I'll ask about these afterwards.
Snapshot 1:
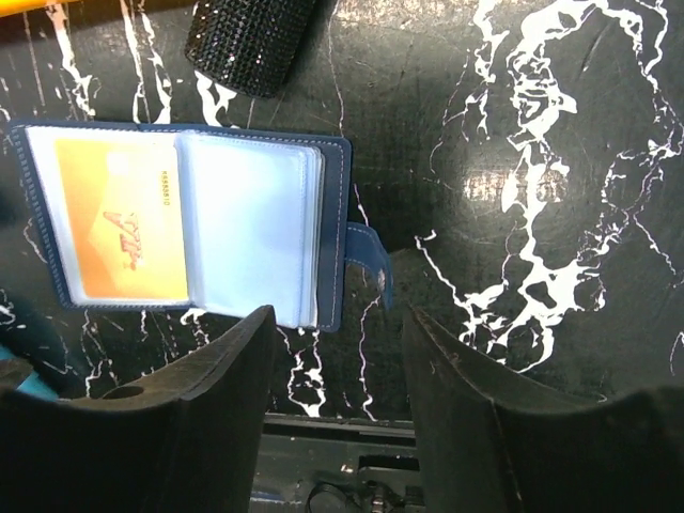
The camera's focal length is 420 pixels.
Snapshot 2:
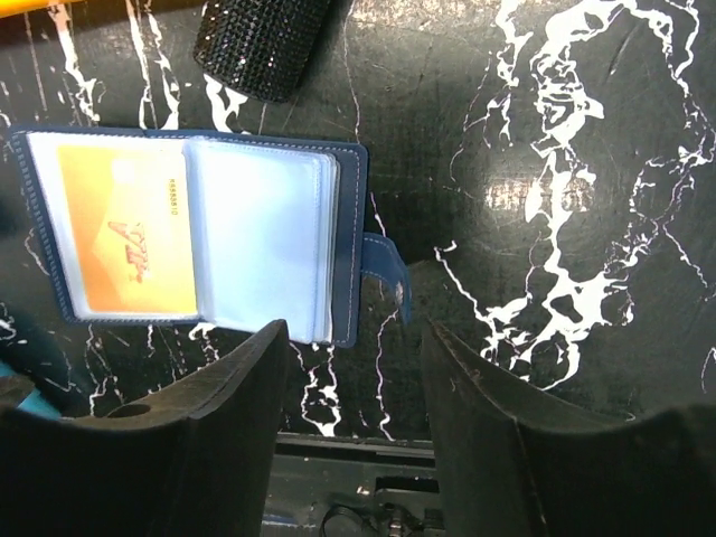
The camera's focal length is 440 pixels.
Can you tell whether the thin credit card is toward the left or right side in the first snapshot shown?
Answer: left
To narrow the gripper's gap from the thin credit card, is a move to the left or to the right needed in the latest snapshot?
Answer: left
